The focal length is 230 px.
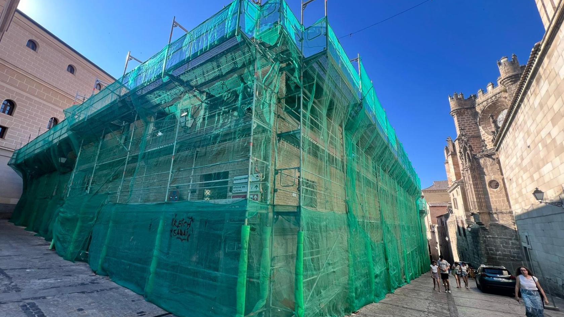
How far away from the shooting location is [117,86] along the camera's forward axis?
10575mm

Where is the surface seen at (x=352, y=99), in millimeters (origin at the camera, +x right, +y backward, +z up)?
(2700, -8910, 2262)

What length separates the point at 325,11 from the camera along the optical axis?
7485 mm

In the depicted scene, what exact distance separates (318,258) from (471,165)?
25.7m

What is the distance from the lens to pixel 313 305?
5245 mm

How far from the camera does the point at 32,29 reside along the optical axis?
1968 cm

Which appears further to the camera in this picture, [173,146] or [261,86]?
[173,146]

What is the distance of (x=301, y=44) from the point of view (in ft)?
24.3

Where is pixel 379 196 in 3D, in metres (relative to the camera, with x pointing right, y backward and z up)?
(4.81, -11.39, -1.88)

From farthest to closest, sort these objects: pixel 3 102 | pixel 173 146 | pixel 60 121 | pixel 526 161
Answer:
1. pixel 60 121
2. pixel 3 102
3. pixel 526 161
4. pixel 173 146

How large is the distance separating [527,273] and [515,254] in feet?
66.1

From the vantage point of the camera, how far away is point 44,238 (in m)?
12.2

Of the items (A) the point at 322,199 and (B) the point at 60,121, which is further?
(B) the point at 60,121

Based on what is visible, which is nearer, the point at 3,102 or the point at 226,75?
the point at 226,75

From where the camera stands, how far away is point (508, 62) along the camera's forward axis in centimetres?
2418

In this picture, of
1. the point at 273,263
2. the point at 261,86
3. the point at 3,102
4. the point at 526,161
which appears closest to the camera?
the point at 273,263

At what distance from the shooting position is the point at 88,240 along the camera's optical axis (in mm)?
8939

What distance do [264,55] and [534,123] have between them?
11773mm

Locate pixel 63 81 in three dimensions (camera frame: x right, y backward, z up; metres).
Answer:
(-20.12, -21.32, 7.10)

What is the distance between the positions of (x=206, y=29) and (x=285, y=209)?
6.03m

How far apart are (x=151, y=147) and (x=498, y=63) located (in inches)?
1353

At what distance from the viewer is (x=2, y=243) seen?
33.3ft

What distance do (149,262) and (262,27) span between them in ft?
24.6
